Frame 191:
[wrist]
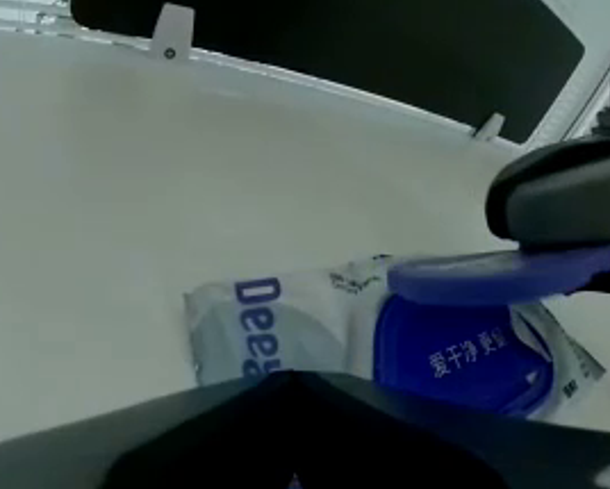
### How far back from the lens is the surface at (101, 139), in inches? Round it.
7 inches

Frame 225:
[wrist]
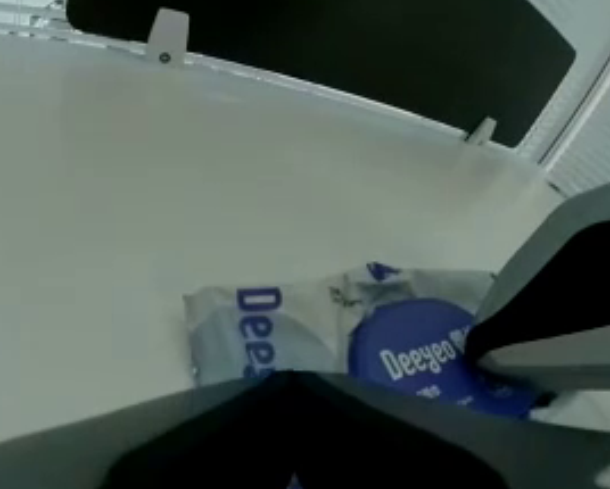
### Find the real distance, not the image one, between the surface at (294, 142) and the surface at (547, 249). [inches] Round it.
8 inches

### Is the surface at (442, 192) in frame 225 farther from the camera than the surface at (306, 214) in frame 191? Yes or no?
yes

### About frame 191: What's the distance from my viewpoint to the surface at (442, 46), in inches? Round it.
16 inches

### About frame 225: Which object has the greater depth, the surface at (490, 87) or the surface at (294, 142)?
the surface at (490, 87)

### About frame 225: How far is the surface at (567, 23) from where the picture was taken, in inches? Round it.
18 inches

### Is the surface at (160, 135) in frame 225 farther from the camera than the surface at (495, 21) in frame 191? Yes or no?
no

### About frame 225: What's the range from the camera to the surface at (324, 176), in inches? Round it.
10 inches

